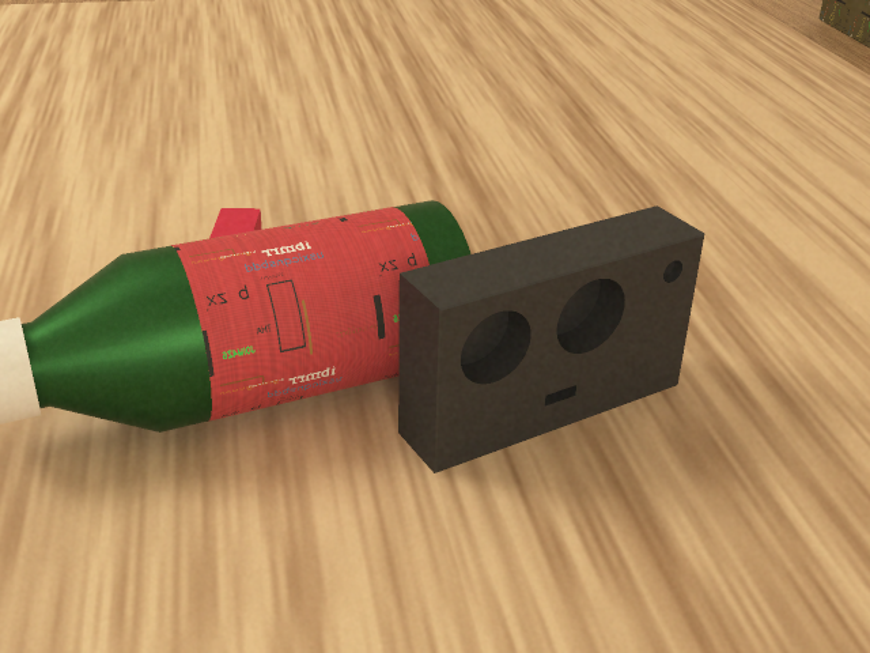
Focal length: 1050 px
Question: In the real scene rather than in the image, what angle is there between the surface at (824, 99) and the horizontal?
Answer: Roughly 0°.

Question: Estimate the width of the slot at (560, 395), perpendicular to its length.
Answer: Roughly 4mm.

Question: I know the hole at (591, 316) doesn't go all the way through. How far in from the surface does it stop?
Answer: Roughly 12mm.

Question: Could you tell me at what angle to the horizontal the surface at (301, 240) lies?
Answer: Roughly 7°.

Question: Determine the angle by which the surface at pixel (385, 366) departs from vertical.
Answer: Roughly 24°.

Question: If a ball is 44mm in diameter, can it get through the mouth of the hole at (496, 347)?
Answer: No.

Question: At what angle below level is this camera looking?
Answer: Roughly 32°.

